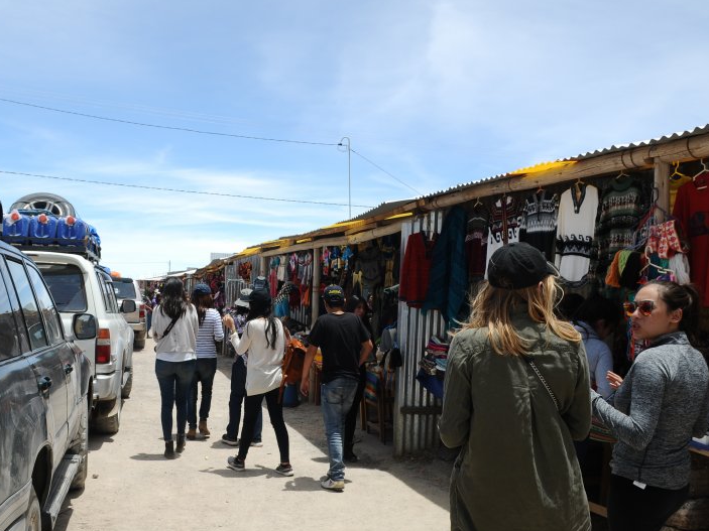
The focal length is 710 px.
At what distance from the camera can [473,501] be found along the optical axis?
2655 millimetres

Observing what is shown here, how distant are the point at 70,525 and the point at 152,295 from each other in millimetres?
43901

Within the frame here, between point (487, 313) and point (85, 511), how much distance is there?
438cm

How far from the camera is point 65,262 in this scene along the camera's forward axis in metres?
7.95

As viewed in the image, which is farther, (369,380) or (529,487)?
(369,380)

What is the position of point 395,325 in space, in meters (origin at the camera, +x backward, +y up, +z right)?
(-9.10, -0.77, 0.52)

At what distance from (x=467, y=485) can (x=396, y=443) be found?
561cm

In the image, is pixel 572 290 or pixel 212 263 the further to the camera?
pixel 212 263

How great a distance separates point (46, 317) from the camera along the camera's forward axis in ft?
14.7

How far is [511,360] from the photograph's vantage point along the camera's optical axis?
2598 millimetres

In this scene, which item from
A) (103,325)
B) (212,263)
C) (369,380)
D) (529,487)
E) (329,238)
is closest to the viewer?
(529,487)

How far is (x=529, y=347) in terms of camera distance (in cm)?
262

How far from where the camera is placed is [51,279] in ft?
26.1

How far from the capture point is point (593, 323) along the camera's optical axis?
592 centimetres

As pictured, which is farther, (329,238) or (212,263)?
(212,263)

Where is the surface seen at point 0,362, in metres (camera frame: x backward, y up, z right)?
(-2.75, -0.39, -1.42)

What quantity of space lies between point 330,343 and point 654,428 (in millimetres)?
3927

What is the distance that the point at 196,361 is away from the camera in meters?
7.88

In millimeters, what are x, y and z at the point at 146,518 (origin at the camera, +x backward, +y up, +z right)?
(-5609, -2042, -1675)

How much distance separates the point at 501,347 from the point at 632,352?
2.83m

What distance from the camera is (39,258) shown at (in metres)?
7.77

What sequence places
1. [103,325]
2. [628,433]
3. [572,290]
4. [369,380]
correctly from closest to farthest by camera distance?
[628,433] < [572,290] < [103,325] < [369,380]

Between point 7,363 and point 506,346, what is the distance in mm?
2002
